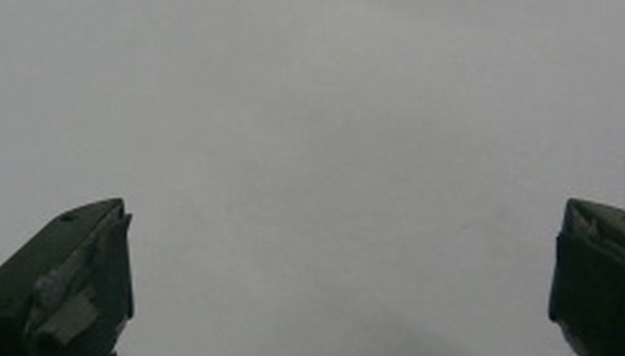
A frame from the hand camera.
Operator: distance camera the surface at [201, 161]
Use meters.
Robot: 0.161 meters.
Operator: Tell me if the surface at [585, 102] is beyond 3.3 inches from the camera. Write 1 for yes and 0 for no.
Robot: 1
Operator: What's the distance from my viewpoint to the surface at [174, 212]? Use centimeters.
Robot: 15.1 centimeters.
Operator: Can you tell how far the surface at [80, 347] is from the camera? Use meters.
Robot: 0.077 meters.
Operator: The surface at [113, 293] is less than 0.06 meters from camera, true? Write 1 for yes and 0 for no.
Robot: 0
